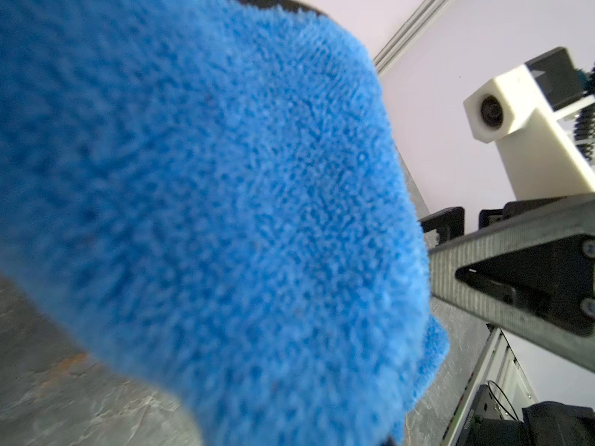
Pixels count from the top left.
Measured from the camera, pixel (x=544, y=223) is 3 in away.
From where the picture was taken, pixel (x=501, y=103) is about 4 in away.
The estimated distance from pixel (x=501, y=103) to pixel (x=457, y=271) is 3 in.
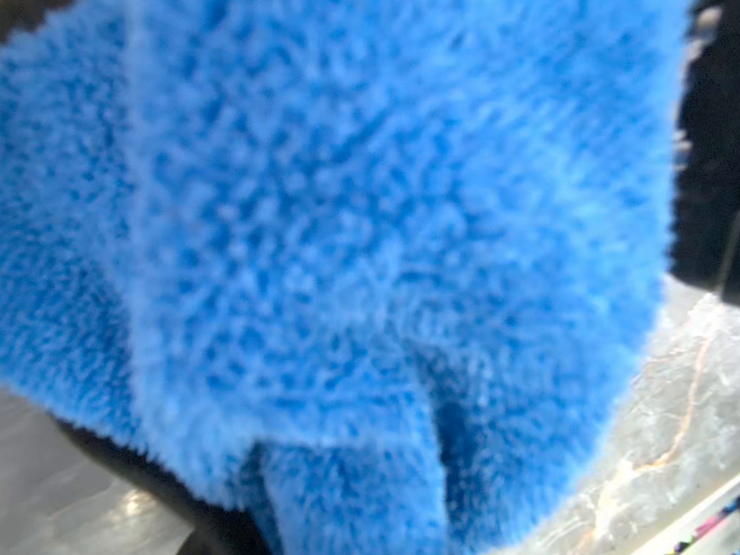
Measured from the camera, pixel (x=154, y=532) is 4 in away.
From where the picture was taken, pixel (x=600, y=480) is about 7 in away.
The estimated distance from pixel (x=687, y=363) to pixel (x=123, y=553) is 10 in.
